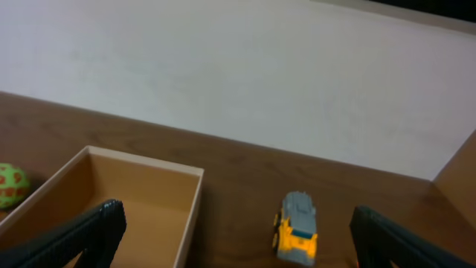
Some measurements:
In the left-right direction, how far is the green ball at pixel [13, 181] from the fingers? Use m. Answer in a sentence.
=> The off-center distance of the green ball at pixel [13, 181] from the gripper centerline is 0.324 metres left.
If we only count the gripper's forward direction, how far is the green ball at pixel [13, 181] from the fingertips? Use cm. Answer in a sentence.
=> Looking down the gripper's axis, the fingertips are behind the green ball at pixel [13, 181] by 21.2 centimetres.
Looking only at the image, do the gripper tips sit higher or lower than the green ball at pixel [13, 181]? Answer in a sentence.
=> The gripper tips are lower in the image.
